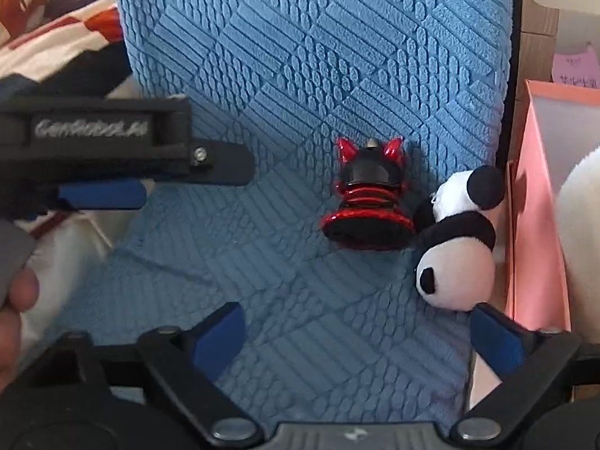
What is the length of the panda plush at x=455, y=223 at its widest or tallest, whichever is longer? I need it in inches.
3.8 inches
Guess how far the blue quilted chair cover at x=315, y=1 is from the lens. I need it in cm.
27.1 centimetres
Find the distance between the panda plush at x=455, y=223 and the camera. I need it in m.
0.279 metres
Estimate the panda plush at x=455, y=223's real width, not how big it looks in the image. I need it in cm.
5.6 centimetres
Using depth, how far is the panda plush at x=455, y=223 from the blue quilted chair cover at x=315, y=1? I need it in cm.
18.8 centimetres
